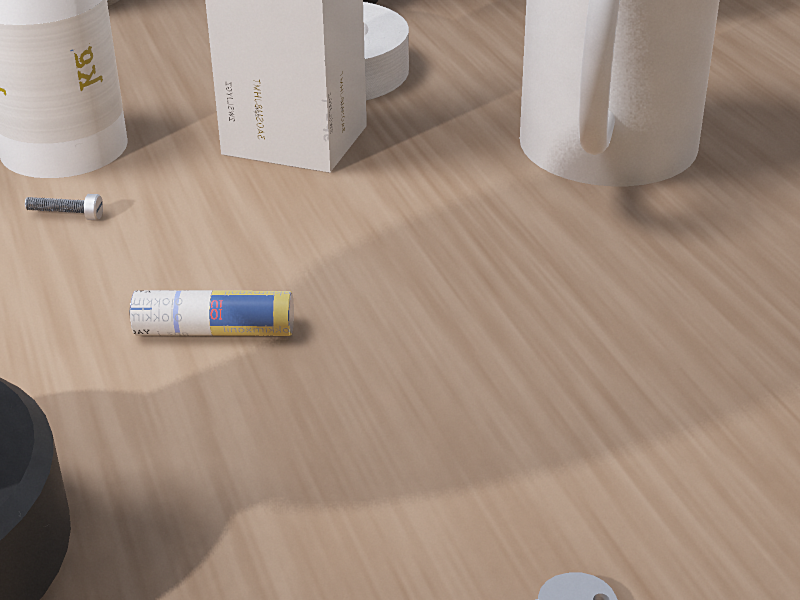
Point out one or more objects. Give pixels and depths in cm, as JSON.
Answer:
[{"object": "bolt", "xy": [68, 205], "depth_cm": 46.5}]

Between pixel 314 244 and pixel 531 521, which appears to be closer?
pixel 531 521

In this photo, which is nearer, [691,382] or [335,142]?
[691,382]

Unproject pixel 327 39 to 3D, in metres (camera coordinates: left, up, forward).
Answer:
(0.026, 0.094, 0.465)

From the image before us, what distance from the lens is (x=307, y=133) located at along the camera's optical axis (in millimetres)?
487

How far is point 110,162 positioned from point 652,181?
20.9 cm

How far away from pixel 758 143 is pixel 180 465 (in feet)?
0.901

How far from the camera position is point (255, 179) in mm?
491

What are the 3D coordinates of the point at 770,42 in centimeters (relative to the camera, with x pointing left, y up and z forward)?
(-16.9, 11.8, 58.8)

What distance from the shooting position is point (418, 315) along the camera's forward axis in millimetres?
418

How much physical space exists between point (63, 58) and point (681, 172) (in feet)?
0.769

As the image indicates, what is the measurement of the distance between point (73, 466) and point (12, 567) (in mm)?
61

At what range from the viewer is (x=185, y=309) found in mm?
402

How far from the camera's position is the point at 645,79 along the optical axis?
0.459 m

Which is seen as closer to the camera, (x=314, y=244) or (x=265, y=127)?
(x=314, y=244)

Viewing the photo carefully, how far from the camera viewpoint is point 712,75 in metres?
0.561

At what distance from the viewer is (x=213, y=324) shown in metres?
0.402

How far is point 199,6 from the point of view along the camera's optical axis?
629 millimetres
